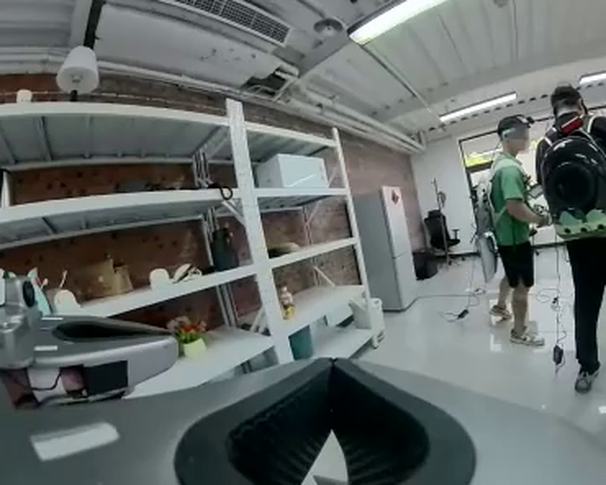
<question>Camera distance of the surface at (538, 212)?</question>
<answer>1.10 metres.</answer>
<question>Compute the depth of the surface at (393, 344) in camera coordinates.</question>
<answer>1.94 metres.</answer>
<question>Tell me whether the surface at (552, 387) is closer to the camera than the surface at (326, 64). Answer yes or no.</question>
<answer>Yes.</answer>
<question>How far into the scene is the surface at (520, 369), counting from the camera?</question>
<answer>1.07 metres.</answer>
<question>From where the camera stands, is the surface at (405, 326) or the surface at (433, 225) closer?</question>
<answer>The surface at (405, 326).</answer>
